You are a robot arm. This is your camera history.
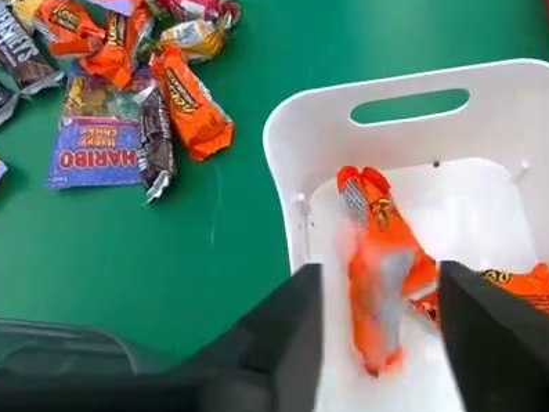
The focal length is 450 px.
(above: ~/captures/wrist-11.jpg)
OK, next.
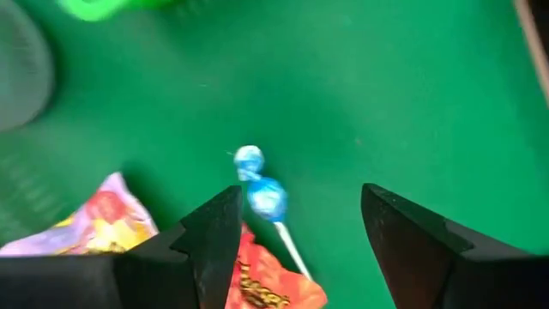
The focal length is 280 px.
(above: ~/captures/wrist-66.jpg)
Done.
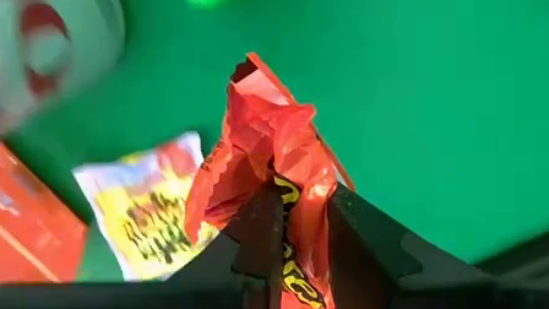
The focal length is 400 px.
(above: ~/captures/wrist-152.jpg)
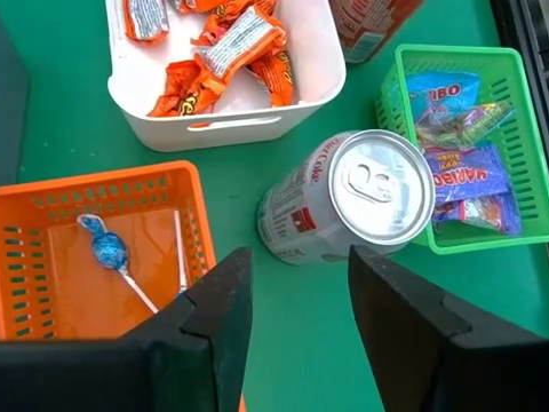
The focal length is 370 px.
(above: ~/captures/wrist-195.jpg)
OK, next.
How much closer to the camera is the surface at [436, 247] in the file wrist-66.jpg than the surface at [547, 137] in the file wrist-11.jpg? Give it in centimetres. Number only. 13.8
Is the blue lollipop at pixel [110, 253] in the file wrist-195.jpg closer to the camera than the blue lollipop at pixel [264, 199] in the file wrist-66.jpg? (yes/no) No.
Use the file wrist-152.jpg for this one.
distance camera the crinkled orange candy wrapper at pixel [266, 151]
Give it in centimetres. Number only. 9.6
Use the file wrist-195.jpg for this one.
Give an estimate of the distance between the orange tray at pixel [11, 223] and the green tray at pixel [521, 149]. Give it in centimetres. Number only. 35.7
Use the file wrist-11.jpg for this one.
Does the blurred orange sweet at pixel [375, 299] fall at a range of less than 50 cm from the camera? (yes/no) Yes.
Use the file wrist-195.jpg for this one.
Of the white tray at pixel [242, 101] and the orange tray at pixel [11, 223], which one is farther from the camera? white tray
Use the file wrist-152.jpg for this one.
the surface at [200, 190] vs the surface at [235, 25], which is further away surface at [235, 25]
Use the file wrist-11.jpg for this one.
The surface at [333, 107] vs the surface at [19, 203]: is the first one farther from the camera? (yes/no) No.
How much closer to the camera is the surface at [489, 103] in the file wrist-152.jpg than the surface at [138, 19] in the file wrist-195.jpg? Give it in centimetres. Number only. 3.9
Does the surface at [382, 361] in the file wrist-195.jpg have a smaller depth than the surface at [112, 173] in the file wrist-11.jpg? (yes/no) Yes.
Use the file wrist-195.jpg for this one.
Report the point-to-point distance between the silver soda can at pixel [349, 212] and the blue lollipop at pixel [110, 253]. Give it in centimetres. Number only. 15.3
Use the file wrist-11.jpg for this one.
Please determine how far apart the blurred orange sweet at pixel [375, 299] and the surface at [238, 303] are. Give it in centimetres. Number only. 8.4
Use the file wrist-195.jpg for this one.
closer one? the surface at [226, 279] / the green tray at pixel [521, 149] surface at [226, 279]
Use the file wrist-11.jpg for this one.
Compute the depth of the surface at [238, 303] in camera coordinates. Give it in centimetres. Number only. 25.6
